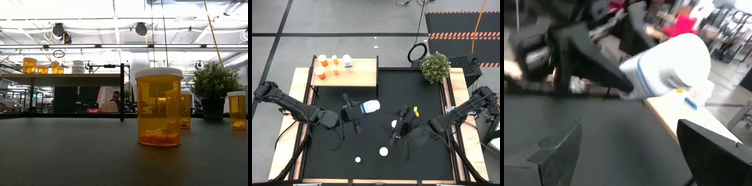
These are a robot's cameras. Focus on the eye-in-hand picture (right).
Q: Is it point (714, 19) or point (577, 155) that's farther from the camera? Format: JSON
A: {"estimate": "point (714, 19)"}
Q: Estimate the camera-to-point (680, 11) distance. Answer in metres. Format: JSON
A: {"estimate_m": 3.39}
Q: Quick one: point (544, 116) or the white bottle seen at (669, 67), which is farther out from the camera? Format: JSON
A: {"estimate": "point (544, 116)"}
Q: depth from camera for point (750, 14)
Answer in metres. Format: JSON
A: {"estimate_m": 5.37}
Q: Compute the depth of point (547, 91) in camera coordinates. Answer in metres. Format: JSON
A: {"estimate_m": 0.56}
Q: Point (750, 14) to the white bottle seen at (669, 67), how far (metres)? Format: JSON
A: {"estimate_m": 6.60}
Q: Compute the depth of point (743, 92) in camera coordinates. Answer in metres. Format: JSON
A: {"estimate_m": 4.66}
